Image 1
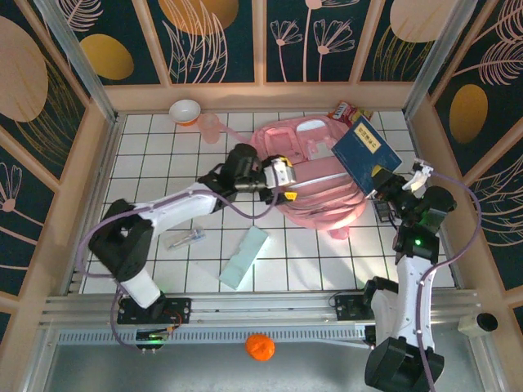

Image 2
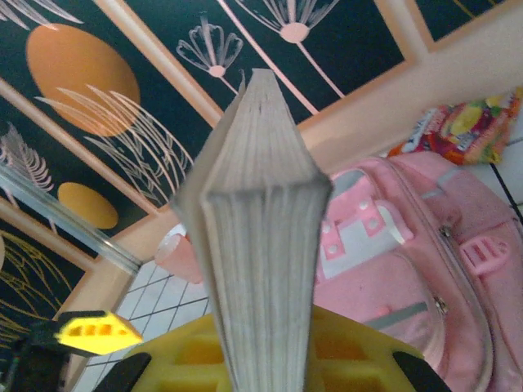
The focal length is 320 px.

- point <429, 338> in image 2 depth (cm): 23
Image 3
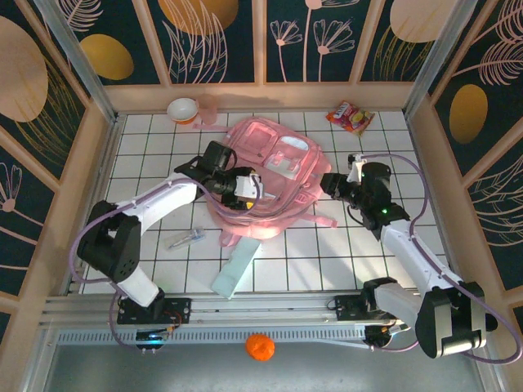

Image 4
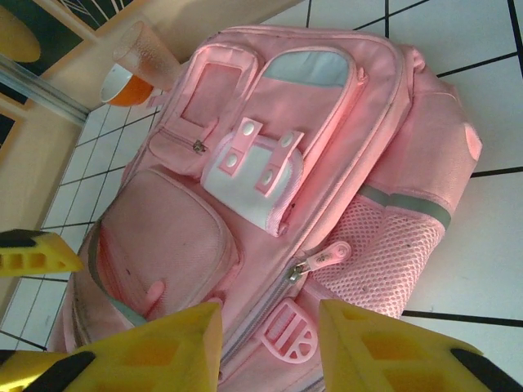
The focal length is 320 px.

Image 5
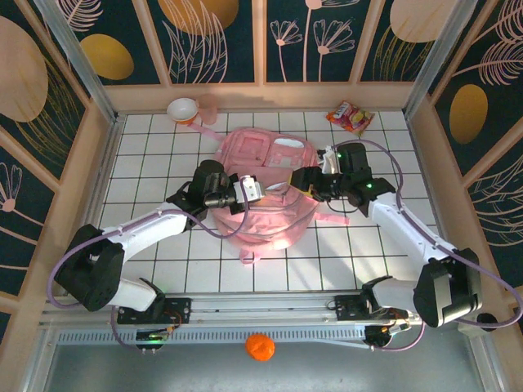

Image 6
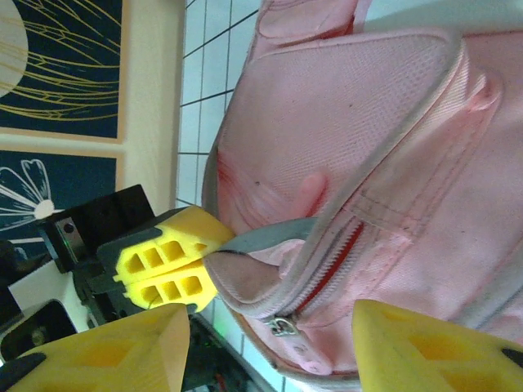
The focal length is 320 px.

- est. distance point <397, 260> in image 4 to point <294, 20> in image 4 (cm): 37
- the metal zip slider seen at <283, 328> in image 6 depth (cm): 13
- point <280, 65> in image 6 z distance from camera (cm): 25
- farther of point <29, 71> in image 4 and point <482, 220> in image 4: point <29, 71> in image 4
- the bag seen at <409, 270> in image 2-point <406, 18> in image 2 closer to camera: bag seen at <409, 270> in image 2
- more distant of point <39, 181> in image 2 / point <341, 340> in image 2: point <39, 181> in image 2
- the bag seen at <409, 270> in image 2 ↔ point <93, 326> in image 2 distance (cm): 29
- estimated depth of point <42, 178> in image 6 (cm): 64
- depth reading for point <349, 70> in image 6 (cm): 19
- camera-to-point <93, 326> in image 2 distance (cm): 27
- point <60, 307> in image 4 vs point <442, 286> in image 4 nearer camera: point <442, 286> in image 4
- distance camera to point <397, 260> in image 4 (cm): 19
